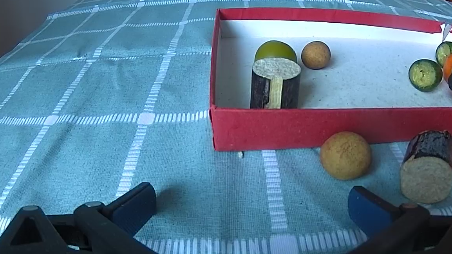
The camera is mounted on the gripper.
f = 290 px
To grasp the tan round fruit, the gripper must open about 2.9 centimetres.
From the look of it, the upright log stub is 18.3 centimetres from the camera.
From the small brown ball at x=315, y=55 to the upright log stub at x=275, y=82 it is 8.3 centimetres.
